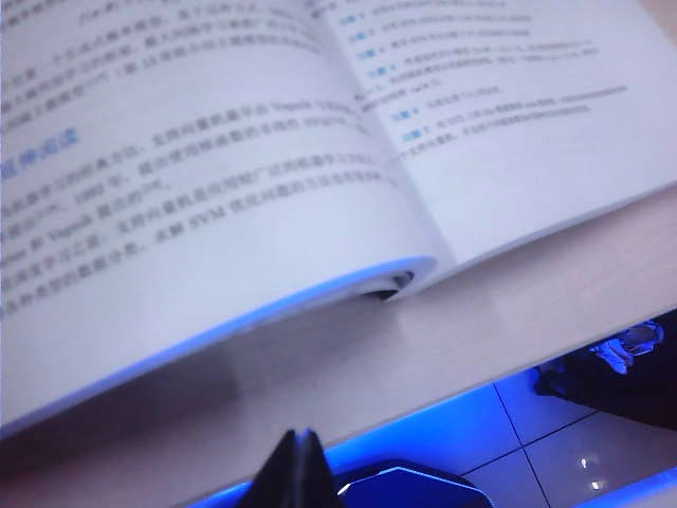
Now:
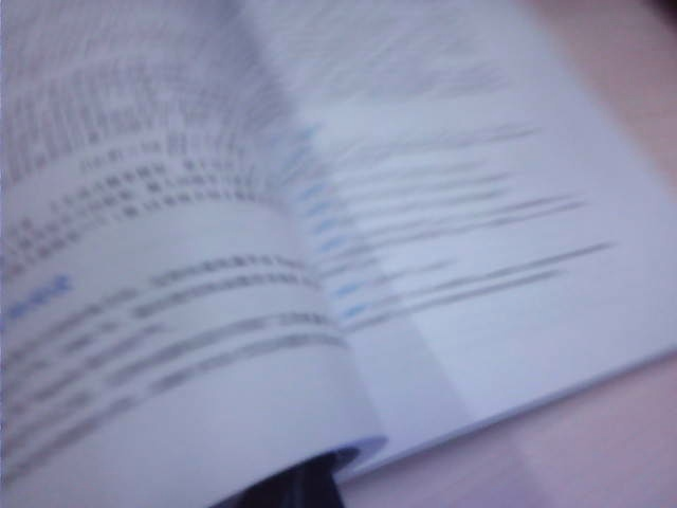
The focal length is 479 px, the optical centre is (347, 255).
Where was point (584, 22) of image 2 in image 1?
out of view
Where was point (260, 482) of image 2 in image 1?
on the gripper
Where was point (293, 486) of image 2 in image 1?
on the gripper
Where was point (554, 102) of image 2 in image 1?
out of view
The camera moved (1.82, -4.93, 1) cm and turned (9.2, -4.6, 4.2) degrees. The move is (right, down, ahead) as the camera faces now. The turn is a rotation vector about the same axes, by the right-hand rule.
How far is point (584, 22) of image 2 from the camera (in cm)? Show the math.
In image 1: out of view, so can't triangulate
Depth by eye ≈ 32.2 cm
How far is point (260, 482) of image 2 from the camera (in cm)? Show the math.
In image 1: it moves with the camera, so can't triangulate
Depth by eye ≈ 8.1 cm
